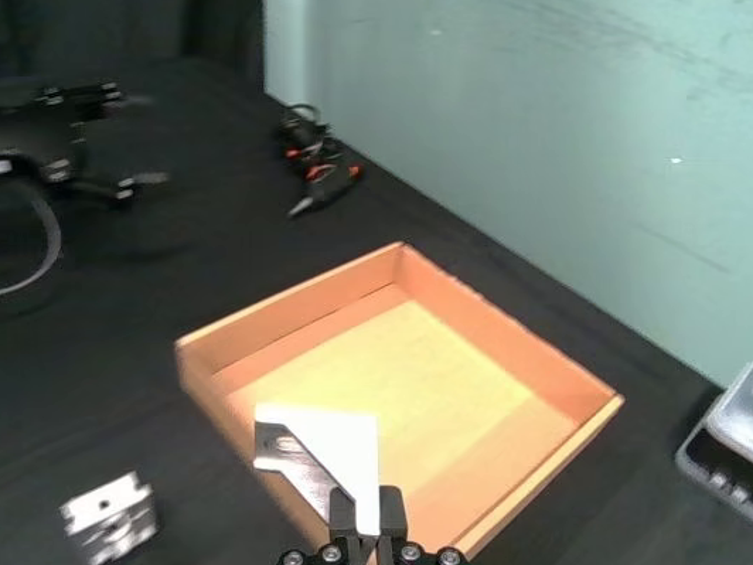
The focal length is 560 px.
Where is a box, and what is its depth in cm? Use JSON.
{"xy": [486, 409], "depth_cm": 38.1}
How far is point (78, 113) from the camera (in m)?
0.394
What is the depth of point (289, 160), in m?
0.623
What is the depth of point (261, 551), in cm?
29.4
